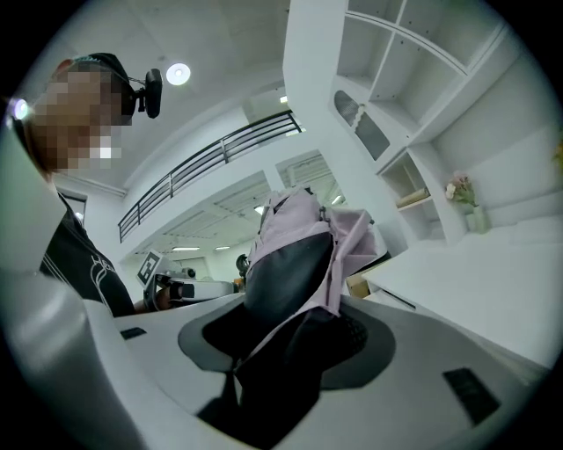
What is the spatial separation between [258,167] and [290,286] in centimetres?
239.9

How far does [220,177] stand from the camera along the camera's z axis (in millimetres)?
2270

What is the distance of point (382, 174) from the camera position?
0.699 m

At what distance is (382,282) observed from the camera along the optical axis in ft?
1.606

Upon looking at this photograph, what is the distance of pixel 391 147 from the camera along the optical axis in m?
0.517

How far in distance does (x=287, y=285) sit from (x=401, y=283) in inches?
23.93

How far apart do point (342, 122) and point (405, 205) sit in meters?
0.732

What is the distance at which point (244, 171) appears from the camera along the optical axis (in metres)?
2.210

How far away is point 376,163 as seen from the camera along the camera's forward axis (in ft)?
2.233

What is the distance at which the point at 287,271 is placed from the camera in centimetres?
7.7

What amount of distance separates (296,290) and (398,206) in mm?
925

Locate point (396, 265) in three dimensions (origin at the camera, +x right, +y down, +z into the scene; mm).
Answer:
(599, 211, 557)

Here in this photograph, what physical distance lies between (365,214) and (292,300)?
8.4cm

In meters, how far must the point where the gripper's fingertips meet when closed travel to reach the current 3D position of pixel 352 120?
1.082

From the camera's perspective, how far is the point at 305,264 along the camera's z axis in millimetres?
77

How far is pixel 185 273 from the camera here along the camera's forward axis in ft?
0.707

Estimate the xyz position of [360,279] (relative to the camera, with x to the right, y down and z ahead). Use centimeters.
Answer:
(52.3, 36.5, 78.4)

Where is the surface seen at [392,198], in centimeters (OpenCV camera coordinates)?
(69.3, -17.5, 68.6)

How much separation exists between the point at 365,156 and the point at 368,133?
0.516 ft
